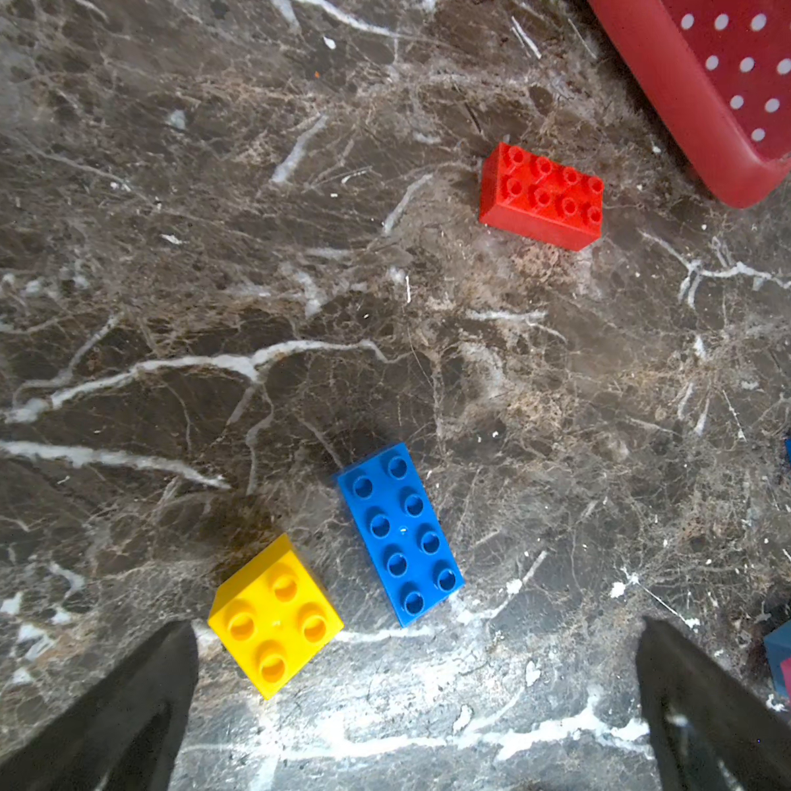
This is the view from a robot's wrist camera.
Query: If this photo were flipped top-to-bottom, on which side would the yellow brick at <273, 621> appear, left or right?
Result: Left
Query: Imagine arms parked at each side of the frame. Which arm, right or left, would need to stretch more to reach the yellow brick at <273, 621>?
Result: Right
